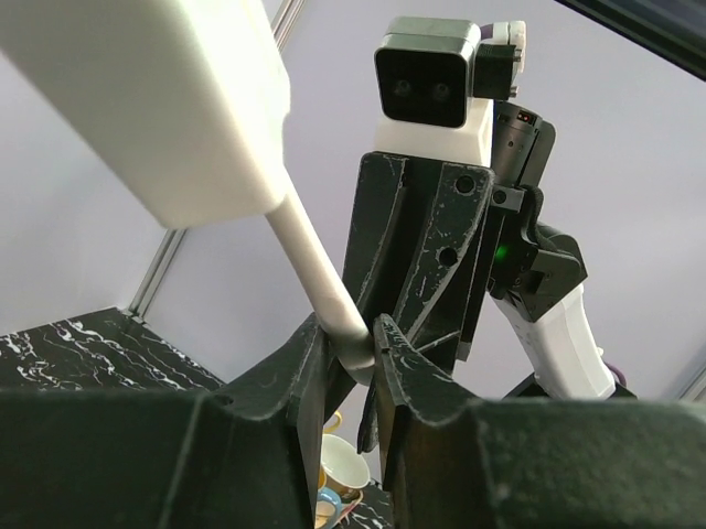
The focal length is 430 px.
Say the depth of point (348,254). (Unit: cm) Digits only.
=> 19.0
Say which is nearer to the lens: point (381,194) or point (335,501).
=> point (381,194)
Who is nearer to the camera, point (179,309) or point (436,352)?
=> point (436,352)
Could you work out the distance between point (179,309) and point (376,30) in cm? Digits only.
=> 71.7
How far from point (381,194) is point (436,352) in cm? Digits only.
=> 7.7
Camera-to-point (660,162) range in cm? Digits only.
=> 74.4
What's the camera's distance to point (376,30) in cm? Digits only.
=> 81.5
